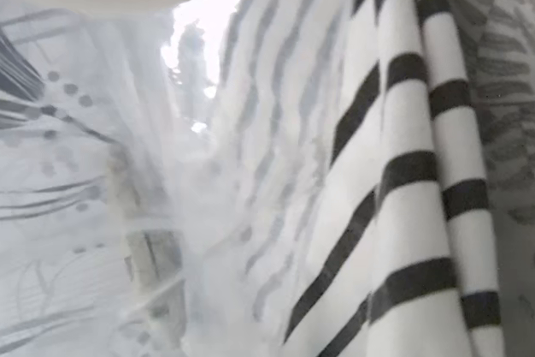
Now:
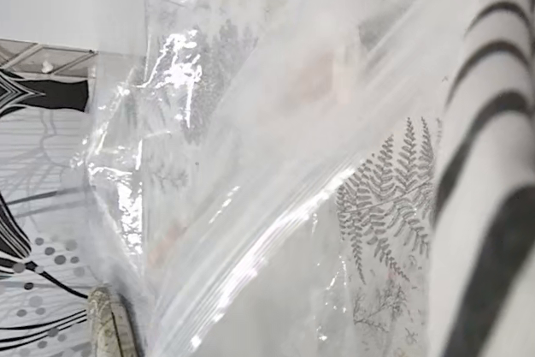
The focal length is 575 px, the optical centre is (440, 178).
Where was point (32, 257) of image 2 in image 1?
[47, 98]
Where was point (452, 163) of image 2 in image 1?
moved
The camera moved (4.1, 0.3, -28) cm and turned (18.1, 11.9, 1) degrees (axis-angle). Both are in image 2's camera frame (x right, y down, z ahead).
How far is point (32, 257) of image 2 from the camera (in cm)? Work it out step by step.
Same point in image 1: (47, 98)
Lens distortion: small, but non-square pixels can throw off triangulation
Estimated depth ≈ 73.6 cm
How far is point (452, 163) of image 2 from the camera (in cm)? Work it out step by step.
Same point in image 1: it moved, so can't triangulate
Estimated depth ≈ 7.8 cm
